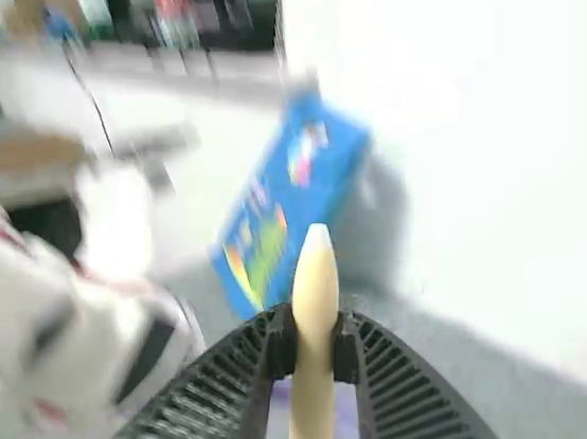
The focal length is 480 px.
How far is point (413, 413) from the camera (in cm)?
8.9
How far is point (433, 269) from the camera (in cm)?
59.1
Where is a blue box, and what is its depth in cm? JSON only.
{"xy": [291, 209], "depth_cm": 59.5}
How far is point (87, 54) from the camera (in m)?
1.15
